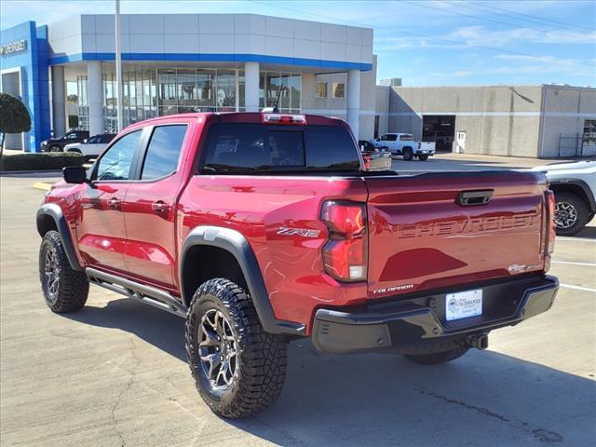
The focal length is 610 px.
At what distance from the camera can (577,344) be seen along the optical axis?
5.48m

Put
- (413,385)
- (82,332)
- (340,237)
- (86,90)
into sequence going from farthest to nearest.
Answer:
(86,90) → (82,332) → (413,385) → (340,237)

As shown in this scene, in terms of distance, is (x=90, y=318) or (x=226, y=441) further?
(x=90, y=318)

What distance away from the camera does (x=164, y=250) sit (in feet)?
15.2

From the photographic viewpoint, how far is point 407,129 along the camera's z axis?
59.0m

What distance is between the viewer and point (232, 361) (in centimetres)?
397

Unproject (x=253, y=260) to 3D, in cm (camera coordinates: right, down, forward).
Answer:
(-27, 22, 369)

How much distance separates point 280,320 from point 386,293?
65cm

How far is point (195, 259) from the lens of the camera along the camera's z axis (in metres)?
4.40

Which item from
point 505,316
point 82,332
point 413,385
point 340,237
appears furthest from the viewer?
point 82,332

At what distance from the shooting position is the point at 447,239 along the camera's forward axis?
11.7 ft

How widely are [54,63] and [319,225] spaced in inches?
1654

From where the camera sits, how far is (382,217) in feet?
10.8

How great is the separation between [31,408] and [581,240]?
32.1 feet

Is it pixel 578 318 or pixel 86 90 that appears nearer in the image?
pixel 578 318

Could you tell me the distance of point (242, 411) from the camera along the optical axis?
152 inches

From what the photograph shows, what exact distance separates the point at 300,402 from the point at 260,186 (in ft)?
5.21

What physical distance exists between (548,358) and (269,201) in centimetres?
299

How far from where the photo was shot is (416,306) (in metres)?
3.43

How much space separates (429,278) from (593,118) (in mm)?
57555

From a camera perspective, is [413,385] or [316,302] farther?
[413,385]

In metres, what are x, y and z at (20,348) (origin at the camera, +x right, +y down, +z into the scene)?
(-2.44, 1.10, 5.34)

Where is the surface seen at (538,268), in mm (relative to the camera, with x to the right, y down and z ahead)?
(1623, 305, 4109)
